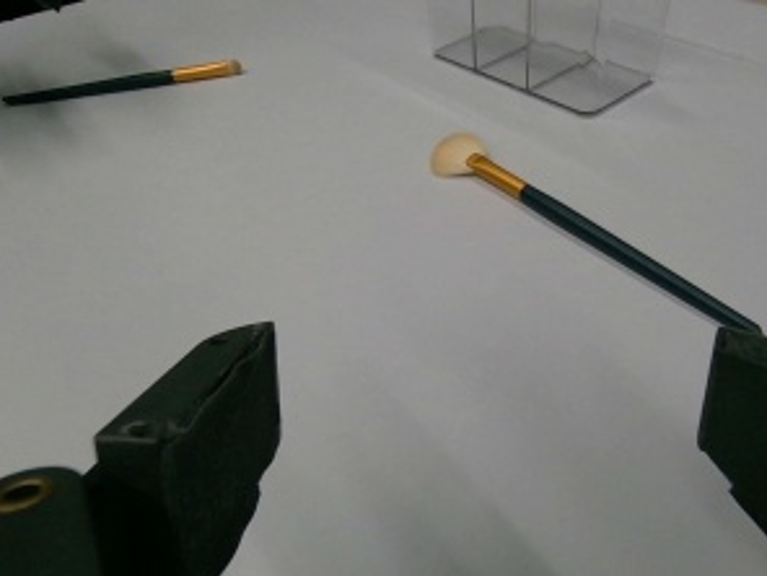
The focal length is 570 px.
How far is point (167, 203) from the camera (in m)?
0.271
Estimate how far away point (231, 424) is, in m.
0.076
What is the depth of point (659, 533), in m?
0.142
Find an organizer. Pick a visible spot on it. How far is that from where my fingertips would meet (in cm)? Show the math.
Where the fingertips would meet: pixel (479, 344), depth ≈ 11.2 cm
Organizer: pixel (571, 50), depth ≈ 27.1 cm
Forward = object depth - fingertip depth = 27.1 - 11.2 = 15.9 cm
Right of the fingertips ≈ 5.7 cm
Down from the fingertips ≈ -13.2 cm
Total distance = √(forward² + right² + down²) = √(15.9² + 5.7² + (-13.2)²) = 21.4 cm
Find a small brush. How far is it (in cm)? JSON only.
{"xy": [459, 156], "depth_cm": 25.9}
